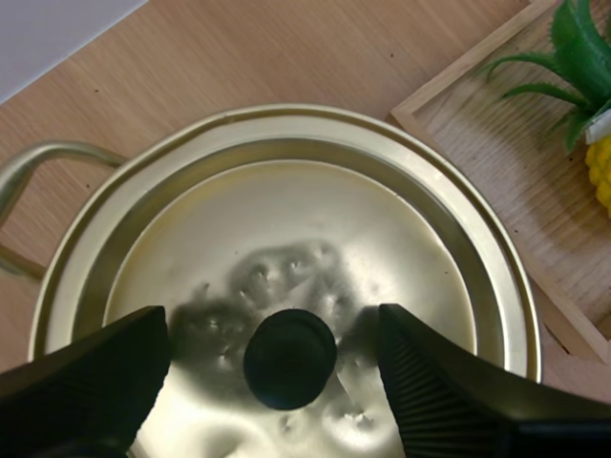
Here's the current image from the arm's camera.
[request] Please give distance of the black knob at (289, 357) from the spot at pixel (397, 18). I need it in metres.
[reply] 0.208 metres
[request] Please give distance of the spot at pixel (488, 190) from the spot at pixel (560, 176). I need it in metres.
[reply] 0.041 metres
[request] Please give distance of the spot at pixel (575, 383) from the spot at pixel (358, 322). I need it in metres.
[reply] 0.153 metres
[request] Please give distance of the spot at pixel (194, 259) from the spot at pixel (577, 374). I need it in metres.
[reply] 0.207 metres
